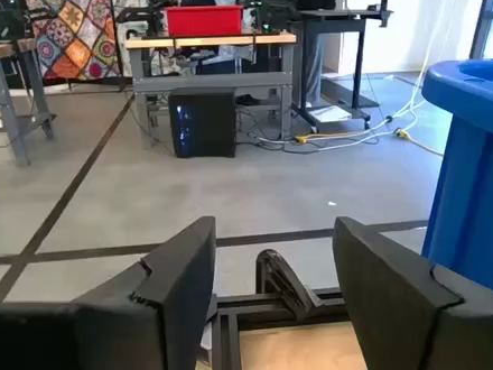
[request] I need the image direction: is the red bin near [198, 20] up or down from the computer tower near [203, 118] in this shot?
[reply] Up
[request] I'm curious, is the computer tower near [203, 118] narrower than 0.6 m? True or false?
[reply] True
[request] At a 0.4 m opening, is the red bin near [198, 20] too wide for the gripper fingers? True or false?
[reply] False
